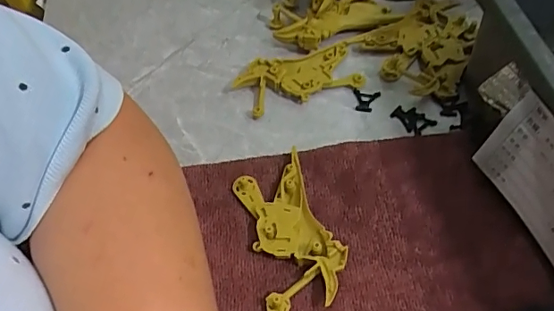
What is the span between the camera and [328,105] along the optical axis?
0.38 meters

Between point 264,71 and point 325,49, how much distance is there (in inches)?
2.12

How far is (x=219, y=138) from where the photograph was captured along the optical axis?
0.38 meters

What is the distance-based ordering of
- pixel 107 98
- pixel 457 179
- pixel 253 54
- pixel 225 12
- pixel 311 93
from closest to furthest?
pixel 107 98
pixel 457 179
pixel 311 93
pixel 253 54
pixel 225 12

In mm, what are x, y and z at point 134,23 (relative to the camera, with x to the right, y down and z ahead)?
(-134, -124, 468)

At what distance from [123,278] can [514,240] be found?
23.0cm

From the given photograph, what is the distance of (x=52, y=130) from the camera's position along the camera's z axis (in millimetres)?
245

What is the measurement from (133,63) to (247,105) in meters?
0.12

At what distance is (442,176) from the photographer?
33.0 cm

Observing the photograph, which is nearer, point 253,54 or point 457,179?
point 457,179

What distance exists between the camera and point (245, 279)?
301 millimetres

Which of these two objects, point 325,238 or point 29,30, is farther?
point 325,238

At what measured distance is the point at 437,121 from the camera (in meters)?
0.37

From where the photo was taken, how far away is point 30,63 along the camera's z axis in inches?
9.43

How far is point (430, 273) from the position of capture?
295 millimetres

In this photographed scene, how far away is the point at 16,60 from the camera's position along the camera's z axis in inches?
9.16

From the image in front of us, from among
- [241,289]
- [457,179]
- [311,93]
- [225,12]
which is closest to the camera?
[241,289]

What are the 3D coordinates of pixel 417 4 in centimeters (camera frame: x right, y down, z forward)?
(11.7, -12.5, 41.2)

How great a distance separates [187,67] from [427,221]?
0.784 ft

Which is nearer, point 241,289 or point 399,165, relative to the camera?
point 241,289

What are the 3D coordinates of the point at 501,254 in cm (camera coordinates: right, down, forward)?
(13.7, 6.0, 30.2)

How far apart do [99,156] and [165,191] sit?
1.57 inches

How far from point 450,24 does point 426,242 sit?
196 mm
